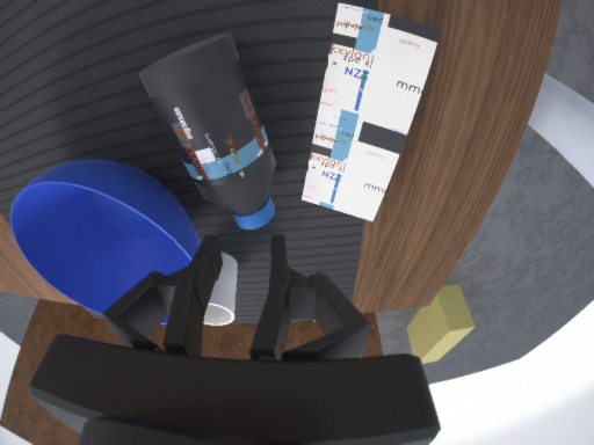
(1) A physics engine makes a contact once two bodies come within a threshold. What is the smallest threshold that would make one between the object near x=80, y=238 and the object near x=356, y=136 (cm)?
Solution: approx. 9.0 cm
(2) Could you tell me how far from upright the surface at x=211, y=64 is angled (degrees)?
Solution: approx. 48°
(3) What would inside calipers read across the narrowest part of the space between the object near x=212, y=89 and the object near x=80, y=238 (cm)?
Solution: approx. 1.7 cm
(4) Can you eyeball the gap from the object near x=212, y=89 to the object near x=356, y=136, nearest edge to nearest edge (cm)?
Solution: approx. 3.1 cm
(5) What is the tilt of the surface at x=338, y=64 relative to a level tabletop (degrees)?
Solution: approx. 20°
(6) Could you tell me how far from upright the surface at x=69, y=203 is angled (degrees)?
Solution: approx. 41°
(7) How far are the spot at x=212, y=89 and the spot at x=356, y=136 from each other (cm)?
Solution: approx. 10.4 cm
